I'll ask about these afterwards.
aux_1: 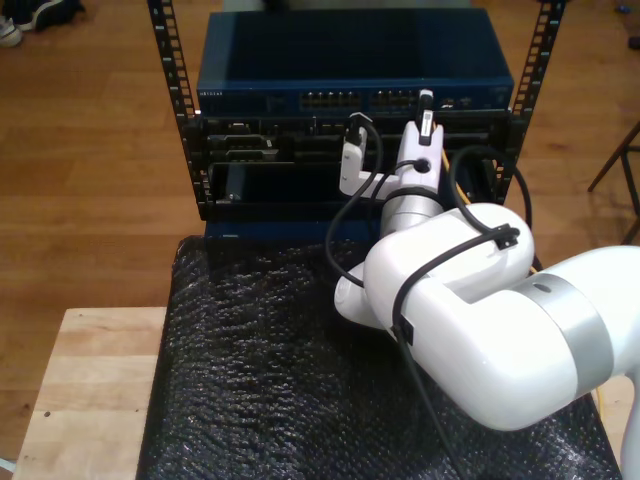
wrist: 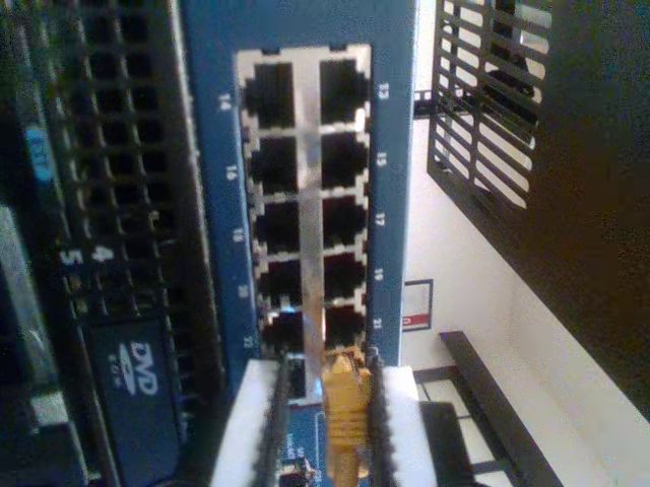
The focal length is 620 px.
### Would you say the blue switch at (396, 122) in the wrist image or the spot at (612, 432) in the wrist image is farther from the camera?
the spot at (612, 432) in the wrist image

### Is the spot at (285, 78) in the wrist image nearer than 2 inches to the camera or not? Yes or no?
no

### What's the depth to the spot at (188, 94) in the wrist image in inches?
4 inches

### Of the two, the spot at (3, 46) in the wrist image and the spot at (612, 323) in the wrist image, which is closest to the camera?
the spot at (3, 46) in the wrist image

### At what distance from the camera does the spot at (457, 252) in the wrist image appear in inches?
120 inches

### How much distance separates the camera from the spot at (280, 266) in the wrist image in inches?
6 inches

